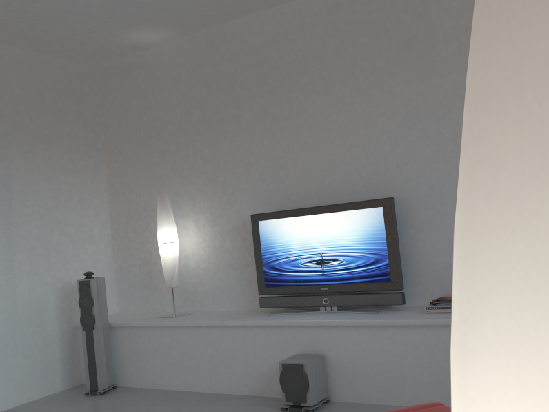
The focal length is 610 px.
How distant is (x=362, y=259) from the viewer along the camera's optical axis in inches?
202

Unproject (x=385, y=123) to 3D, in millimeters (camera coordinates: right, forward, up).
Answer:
(946, 5260, 705)

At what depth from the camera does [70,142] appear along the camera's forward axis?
6.55 meters

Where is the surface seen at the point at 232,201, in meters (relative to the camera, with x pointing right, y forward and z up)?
(-0.42, 6.07, 0.05)

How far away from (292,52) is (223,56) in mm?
778

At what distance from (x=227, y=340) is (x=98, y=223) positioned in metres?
2.30

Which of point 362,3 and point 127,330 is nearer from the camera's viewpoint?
point 362,3

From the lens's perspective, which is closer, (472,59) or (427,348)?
(472,59)

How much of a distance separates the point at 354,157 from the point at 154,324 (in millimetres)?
2426

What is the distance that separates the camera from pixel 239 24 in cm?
600

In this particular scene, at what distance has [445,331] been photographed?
444 centimetres

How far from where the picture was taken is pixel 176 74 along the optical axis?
6.41 m

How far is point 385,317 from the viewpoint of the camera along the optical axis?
4.70 m

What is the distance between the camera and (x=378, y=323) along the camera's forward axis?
4634 mm

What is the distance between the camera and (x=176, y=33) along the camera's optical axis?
6.21 metres

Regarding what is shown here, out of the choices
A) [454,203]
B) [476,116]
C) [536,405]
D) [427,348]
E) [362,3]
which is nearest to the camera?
[536,405]

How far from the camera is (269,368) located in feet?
17.0

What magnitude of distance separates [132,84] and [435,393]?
14.6ft

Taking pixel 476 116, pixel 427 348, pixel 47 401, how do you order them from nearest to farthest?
pixel 476 116 < pixel 427 348 < pixel 47 401

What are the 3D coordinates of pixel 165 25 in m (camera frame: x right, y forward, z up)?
(-1.06, 5.94, 1.77)

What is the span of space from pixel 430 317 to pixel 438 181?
1.16m

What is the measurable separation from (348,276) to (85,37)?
3.48 metres

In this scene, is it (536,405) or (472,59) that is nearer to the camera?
(536,405)
